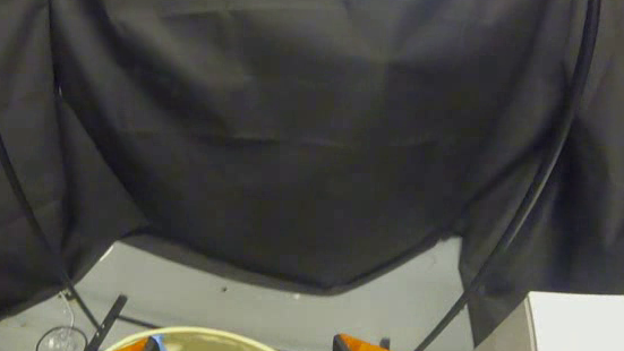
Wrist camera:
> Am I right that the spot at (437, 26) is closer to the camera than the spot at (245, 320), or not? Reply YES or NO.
YES
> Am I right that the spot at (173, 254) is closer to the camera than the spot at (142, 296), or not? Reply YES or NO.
NO
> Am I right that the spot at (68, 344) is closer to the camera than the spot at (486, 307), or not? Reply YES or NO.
YES
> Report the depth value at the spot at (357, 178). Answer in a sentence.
Its depth is about 103.2 cm.
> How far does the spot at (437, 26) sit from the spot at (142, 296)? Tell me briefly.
roughly 130.1 cm
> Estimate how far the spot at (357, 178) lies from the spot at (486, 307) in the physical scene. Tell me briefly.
Around 75.3 cm.
